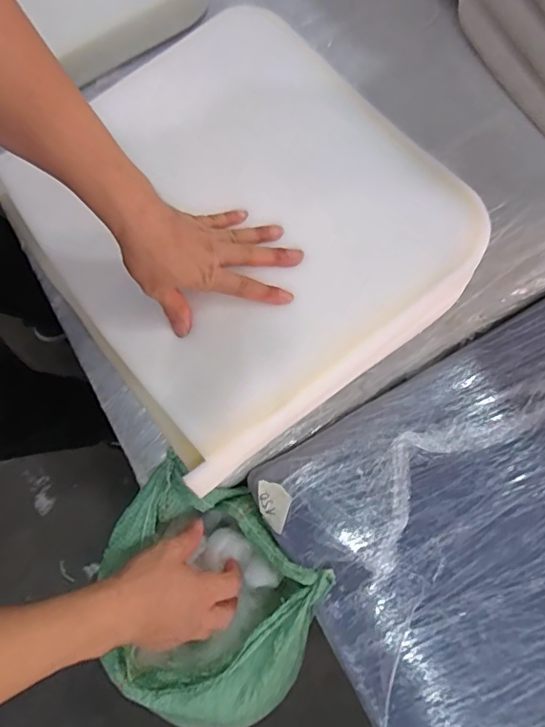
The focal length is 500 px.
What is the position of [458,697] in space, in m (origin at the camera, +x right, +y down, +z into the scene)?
(0.187, 0.334, 0.512)

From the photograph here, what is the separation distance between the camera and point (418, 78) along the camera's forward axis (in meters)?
0.753

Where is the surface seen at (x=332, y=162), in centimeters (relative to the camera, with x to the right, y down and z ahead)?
(7.2, -24.1, 58.8)

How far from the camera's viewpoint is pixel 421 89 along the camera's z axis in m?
0.743

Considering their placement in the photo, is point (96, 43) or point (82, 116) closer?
point (82, 116)

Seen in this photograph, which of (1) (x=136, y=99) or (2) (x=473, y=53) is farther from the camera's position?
(2) (x=473, y=53)

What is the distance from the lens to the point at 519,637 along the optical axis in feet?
1.696

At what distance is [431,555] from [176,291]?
1.269 feet

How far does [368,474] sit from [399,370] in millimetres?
134

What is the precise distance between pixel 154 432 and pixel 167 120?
1.276ft

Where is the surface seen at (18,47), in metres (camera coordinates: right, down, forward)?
(-0.178, -0.221, 0.345)

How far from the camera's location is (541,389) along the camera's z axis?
573mm

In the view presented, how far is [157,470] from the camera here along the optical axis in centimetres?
59.6

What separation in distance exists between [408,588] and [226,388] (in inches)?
11.28

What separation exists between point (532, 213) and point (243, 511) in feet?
1.780

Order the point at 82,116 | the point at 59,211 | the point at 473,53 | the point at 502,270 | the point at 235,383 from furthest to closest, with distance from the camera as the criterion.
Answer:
1. the point at 473,53
2. the point at 502,270
3. the point at 59,211
4. the point at 235,383
5. the point at 82,116

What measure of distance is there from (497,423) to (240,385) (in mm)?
300

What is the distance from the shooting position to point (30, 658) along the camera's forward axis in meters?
0.405

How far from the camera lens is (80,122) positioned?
0.388 metres

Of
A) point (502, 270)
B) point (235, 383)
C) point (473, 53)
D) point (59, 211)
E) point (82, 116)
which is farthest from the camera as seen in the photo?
point (473, 53)

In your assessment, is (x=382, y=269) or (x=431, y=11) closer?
(x=382, y=269)

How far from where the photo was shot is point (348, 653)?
53.4cm

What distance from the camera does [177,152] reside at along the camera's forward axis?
2.018ft
